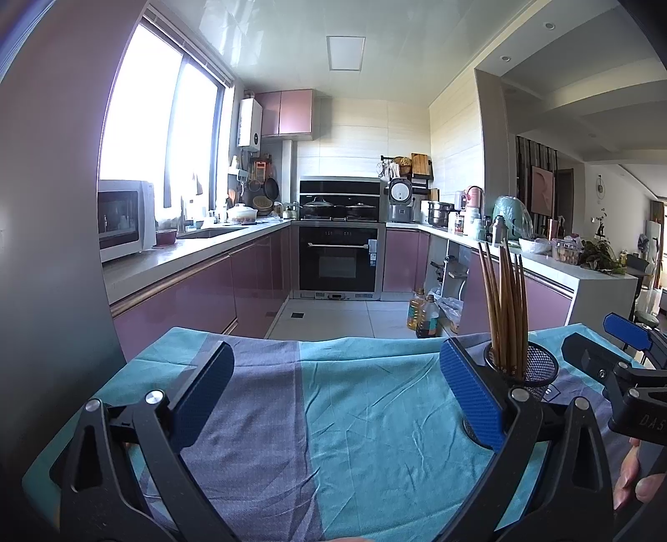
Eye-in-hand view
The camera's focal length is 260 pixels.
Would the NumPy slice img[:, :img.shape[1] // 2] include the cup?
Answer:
No.
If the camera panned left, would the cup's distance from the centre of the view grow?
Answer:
Yes.
